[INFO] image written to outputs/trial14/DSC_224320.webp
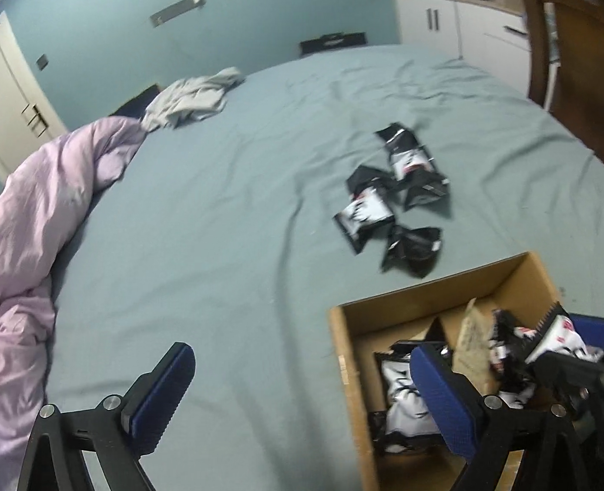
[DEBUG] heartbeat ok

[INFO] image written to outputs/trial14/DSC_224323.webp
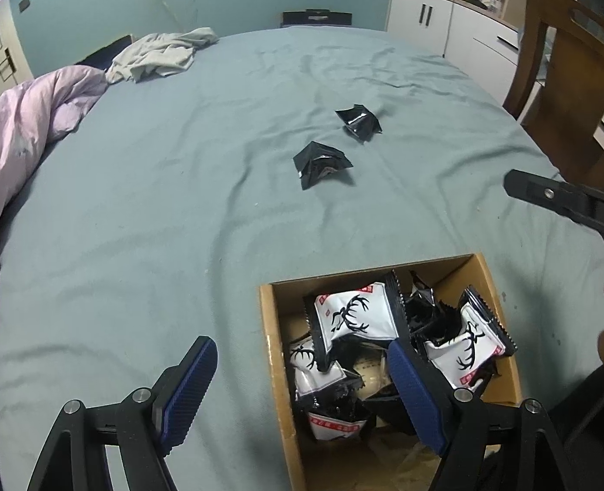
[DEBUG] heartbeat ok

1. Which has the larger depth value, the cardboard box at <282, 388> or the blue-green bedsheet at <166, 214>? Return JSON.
{"result": "blue-green bedsheet"}
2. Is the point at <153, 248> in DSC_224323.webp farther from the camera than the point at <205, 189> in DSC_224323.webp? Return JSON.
{"result": false}
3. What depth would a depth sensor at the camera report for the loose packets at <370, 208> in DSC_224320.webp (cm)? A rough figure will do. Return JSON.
{"result_cm": 28}
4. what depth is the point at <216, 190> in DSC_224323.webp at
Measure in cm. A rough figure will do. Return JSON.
{"result_cm": 31}
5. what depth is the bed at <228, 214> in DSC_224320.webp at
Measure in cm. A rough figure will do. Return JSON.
{"result_cm": 37}
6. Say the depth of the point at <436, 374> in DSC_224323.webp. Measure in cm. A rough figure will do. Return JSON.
{"result_cm": 8}
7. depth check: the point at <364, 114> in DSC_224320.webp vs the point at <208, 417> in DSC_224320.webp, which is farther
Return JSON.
{"result": "point at <364, 114> in DSC_224320.webp"}
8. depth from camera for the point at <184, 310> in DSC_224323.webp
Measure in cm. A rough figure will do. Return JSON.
{"result_cm": 23}
